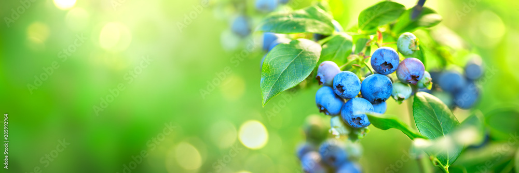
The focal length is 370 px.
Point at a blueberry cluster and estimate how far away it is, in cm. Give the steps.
Location: (371, 86)
Opposite edges: (319, 111), (419, 60)
Apparent span = √((419 − 319)² + (111 − 60)²) = 112 px
Physical span ≈ 5.4 cm
Distance = focal length × physical span / apparent span = 370 × 5.4 / 112 = 17.8 cm
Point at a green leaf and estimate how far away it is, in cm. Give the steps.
Location: (299, 22)
Opposite edges: (259, 24), (331, 20)
Apparent span = √((331 − 259)² + (24 − 20)²) = 72 px
Physical span ≈ 3.8 cm
Distance = focal length × physical span / apparent span = 370 × 3.8 / 72 = 19.5 cm
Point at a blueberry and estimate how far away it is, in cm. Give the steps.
Location: (356, 112)
Opposite edges: (344, 121), (370, 102)
Apparent span = √((370 − 344)² + (121 − 102)²) = 32 px
Physical span ≈ 1.5 cm
Distance = focal length × physical span / apparent span = 370 × 1.5 / 32 = 17.3 cm
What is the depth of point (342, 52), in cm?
19.0
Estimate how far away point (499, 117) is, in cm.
25.4
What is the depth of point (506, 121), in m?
0.254
